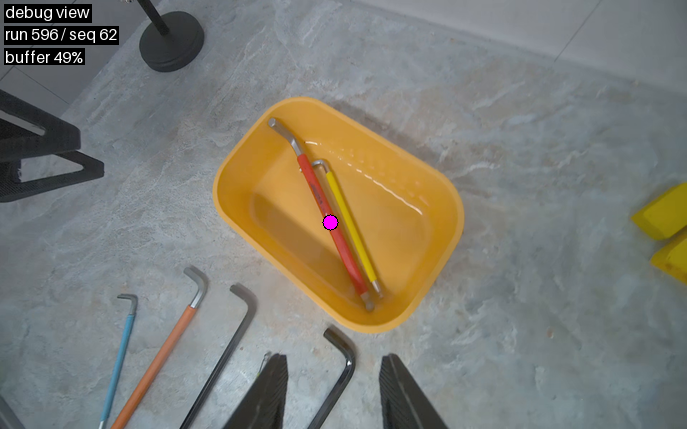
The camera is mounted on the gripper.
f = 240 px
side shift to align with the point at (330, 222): 0.8 cm left
